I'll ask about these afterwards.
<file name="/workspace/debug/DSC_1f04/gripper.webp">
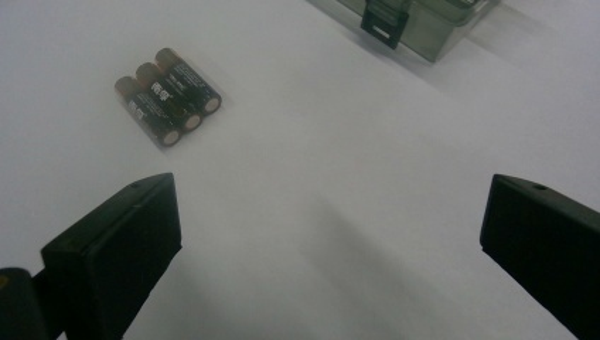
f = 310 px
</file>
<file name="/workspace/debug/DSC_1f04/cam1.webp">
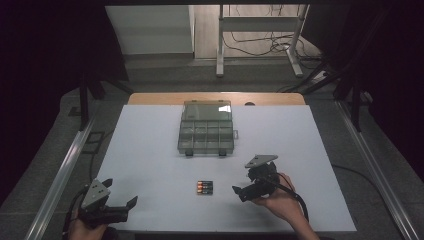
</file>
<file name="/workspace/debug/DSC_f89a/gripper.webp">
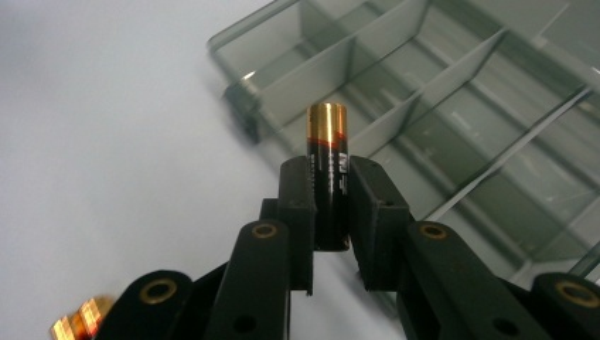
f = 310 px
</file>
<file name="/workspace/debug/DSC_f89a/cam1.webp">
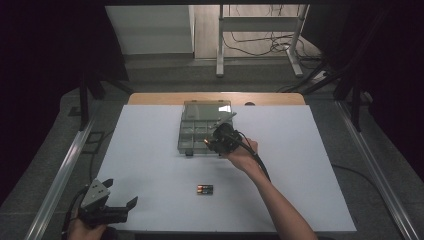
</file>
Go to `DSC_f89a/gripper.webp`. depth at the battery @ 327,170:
3.8 inches
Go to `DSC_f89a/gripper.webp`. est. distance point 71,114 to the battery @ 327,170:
8.0 inches
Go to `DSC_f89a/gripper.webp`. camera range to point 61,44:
9.1 inches
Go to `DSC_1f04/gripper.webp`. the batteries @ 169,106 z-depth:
6.6 inches
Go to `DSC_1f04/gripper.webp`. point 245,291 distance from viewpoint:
5.7 inches
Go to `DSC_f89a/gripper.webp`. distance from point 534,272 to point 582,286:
4.7 inches
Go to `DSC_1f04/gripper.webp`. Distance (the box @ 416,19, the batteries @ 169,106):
5.7 inches
